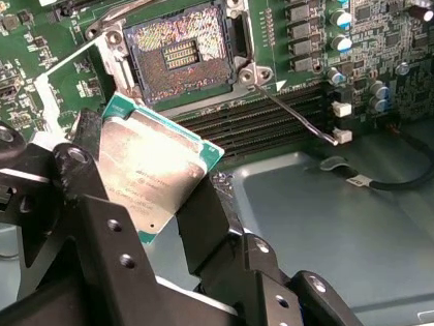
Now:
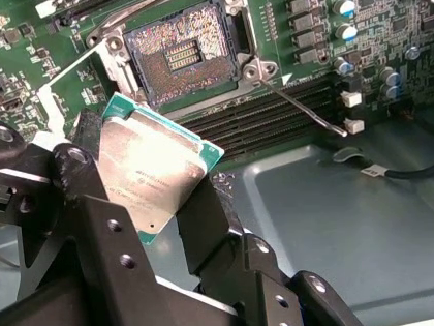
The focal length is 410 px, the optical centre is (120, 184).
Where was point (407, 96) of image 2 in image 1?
[394, 110]
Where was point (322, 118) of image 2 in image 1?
[314, 126]
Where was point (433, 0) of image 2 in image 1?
[426, 19]
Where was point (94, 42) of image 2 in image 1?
[93, 35]
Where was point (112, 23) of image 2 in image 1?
[112, 17]
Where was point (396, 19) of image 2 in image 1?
[389, 34]
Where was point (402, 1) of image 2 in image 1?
[396, 17]
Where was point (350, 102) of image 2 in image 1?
[341, 113]
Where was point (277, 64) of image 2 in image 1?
[272, 70]
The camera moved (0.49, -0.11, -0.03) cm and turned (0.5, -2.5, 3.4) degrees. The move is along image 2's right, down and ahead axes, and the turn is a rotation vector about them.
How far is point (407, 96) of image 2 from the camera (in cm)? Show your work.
In image 1: (394, 110)
Lens distortion: small
Corrected for the turn = (394, 110) rotated by (-0.5, 2.5, -3.4) degrees = (415, 94)
Parallax in x = 415 - 407 = 8 px, too small to triangulate
Depth: about 26.1 cm
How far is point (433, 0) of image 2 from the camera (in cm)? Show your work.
In image 1: (426, 19)
Lens distortion: small
Corrected for the turn = (426, 19) rotated by (-0.5, 2.5, -3.4) degrees = (443, -1)
Parallax in x = 443 - 433 = 10 px
Pixels from centre = 443 - 120 = 323 px
Depth = (focal length * move right - pixels from centre * move ahead) / parallax = (410 * 0.49 - 323 * (-0.03)) / 10 = (200.9 - (-9.69)) / 10 = 210.59 / 10 = 21.1 cm
